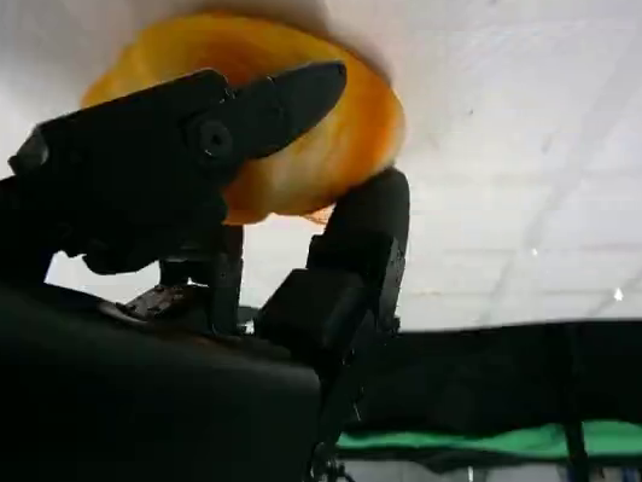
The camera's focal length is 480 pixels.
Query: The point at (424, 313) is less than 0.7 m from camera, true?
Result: Yes
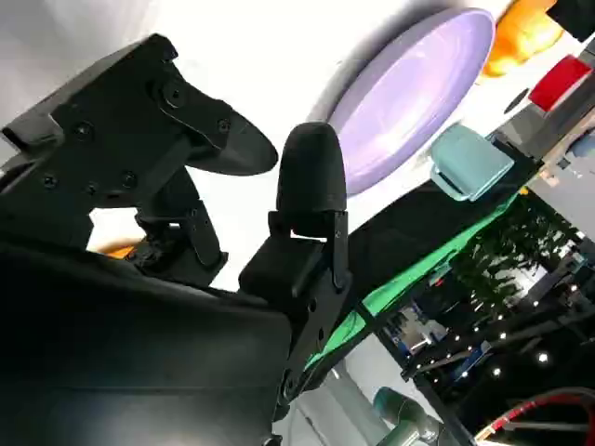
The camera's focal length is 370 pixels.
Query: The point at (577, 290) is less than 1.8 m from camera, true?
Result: No
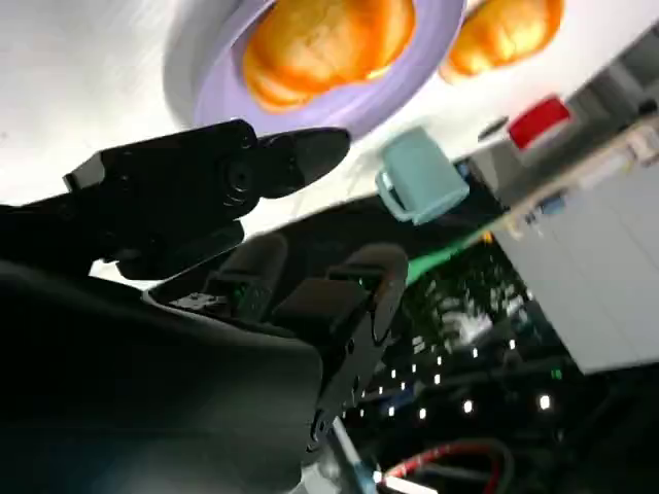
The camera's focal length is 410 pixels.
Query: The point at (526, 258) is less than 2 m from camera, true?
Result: No
